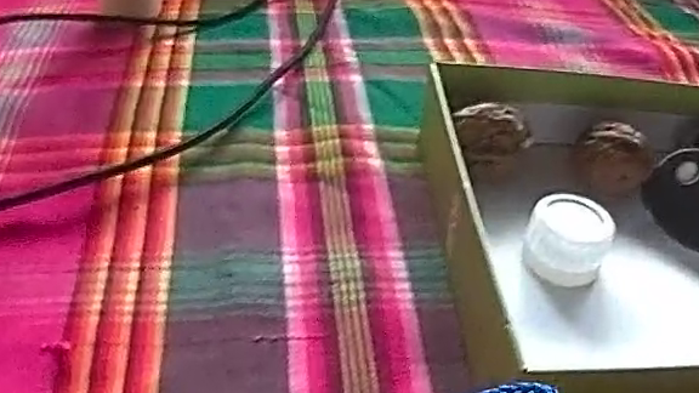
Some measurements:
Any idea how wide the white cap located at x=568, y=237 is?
27 mm
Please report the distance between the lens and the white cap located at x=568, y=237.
232 mm
